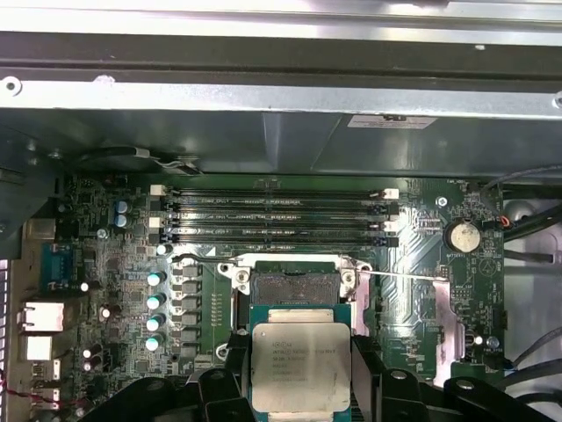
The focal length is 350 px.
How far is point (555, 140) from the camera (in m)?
0.140
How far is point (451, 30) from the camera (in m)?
0.266
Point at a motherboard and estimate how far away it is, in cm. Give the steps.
Location: (167, 258)
Edge pixels: (62, 298), (502, 285)
Size in the image = sqrt((502 - 62)^2 + (298 - 285)^2) = 440 px
Actual size: about 28.6 cm
Depth = focal length * actual size / size in the image = 350 * 28.6 / 440 = 22.8 cm
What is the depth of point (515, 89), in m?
0.087
